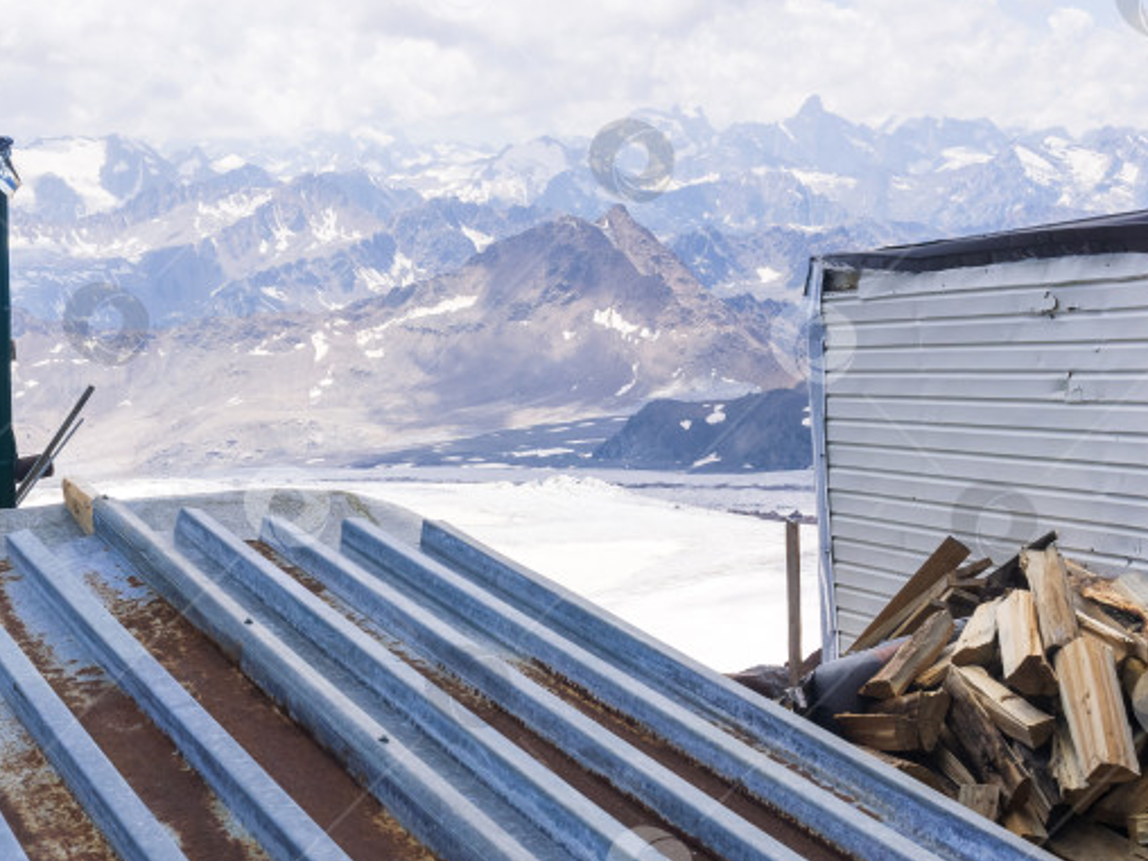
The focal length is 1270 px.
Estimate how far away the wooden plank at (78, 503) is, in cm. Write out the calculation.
Opposite edges: (63, 479), (90, 535)
Physical size ~ 25.5 cm
Size in pixels = sqrt((90 - 63)**2 + (535 - 479)**2) = 62 px
Depth = focal length * physical size / size in pixels = 1270 * 25.5 / 62 = 522.3 cm
